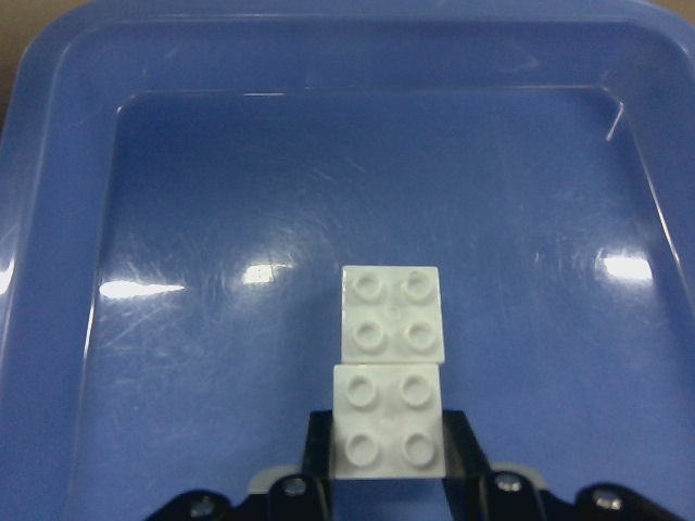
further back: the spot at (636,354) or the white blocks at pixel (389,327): the spot at (636,354)
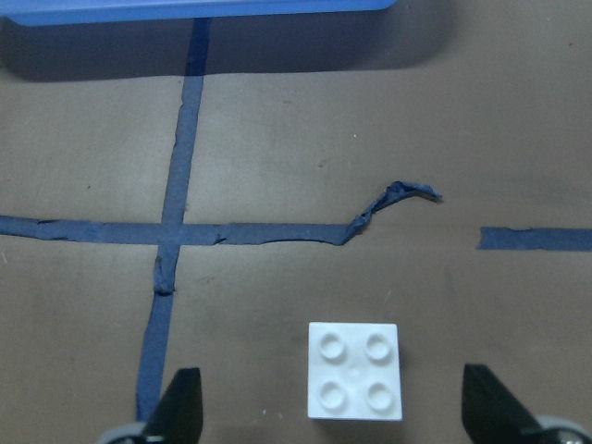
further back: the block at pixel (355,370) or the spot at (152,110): the spot at (152,110)
